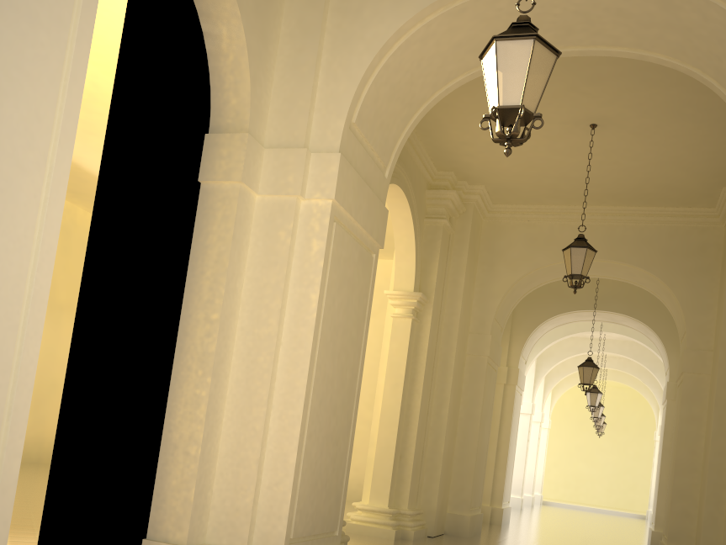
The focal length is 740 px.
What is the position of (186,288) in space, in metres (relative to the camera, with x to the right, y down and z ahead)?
(-1.54, 0.15, 6.51)

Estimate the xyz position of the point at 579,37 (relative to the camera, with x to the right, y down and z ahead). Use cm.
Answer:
(209, -224, 754)

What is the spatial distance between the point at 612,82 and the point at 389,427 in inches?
249

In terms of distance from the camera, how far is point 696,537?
478 inches

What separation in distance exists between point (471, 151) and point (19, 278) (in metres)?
10.2

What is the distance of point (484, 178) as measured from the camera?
13.8 metres

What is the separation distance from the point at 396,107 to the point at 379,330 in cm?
1282

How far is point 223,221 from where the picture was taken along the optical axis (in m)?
6.57

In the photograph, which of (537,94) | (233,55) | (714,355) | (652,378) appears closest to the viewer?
(537,94)

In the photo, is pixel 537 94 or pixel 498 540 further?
pixel 498 540

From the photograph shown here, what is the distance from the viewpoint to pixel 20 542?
7.35 metres

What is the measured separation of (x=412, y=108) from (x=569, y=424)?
3407 centimetres

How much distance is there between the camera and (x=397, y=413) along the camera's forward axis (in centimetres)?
1255

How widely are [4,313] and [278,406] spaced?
335 centimetres

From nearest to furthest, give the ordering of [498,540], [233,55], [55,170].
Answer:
[55,170]
[233,55]
[498,540]

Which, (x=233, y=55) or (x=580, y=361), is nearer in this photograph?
(x=233, y=55)

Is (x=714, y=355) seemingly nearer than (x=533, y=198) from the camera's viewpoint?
Yes

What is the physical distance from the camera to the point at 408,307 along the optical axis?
13.0m

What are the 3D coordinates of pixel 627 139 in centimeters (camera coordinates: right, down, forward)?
(401, -199, 1158)

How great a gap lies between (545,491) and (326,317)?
35002mm

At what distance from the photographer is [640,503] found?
3659 centimetres

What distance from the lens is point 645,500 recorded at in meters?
36.6

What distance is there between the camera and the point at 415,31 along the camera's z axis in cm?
713
